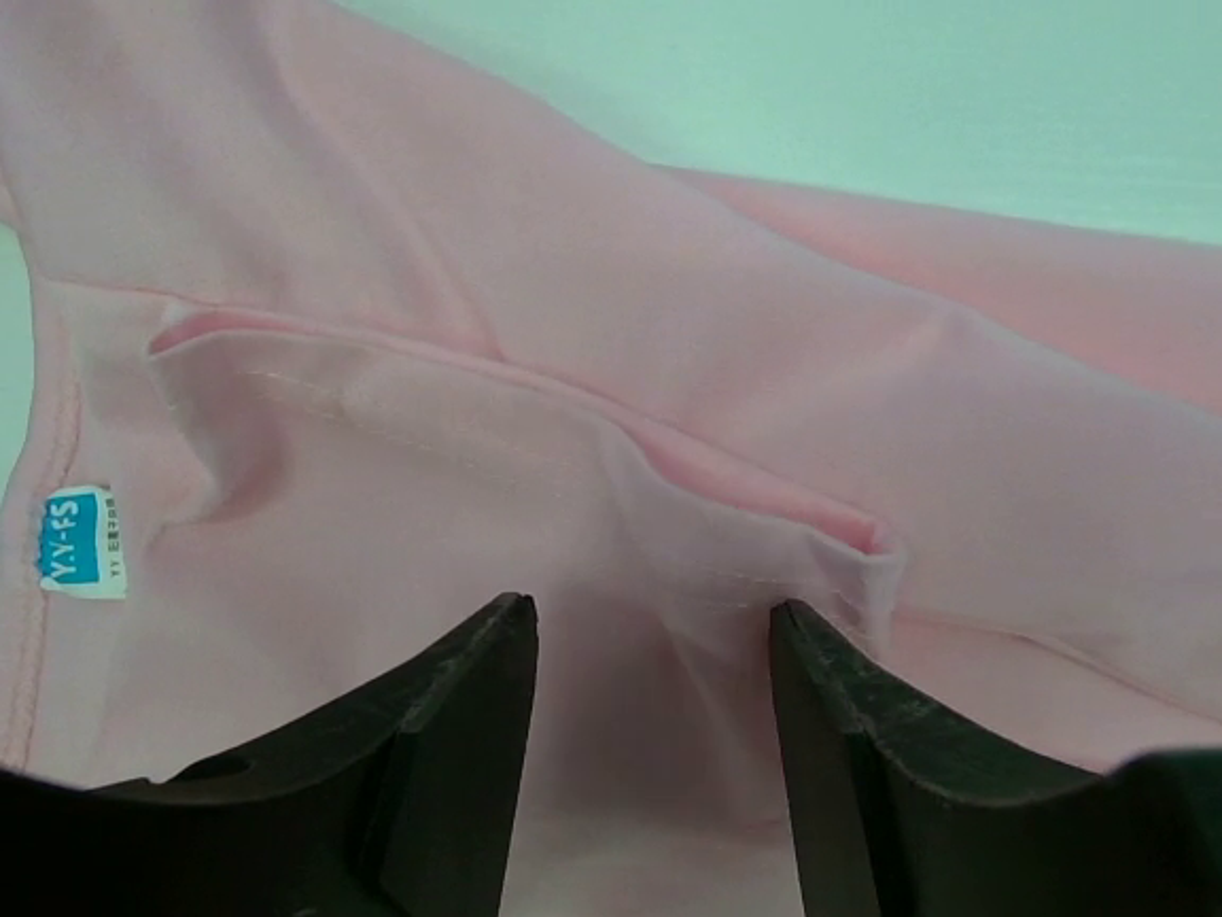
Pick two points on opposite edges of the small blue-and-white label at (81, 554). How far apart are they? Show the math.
Physical size ≈ 2.4 cm
Edge pixels: (81, 487), (81, 595)
Apparent size = 595 - 487 = 108 px
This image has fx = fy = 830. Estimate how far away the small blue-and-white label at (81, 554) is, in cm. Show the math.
Depth = focal length · physical size / apparent size = 830 · 2.4 / 108 = 18.4 cm
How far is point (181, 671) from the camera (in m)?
0.178
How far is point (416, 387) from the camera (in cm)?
16.4
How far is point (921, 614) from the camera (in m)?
0.161
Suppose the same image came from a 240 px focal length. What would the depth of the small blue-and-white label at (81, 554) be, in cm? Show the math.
Depth = focal length · physical size / apparent size = 240 · 2.4 / 108 = 5.3 cm
